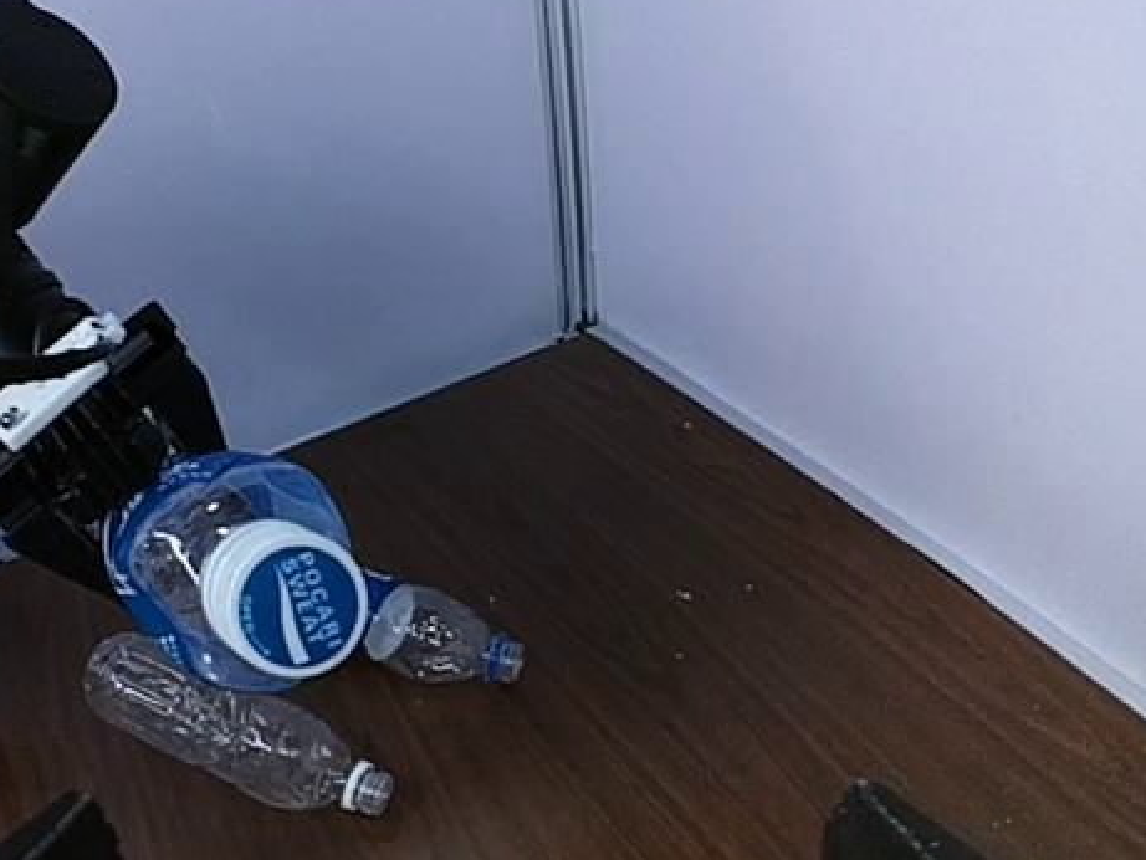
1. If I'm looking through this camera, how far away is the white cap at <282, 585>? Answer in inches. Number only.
6.3
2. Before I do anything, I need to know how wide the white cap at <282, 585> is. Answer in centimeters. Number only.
3.6
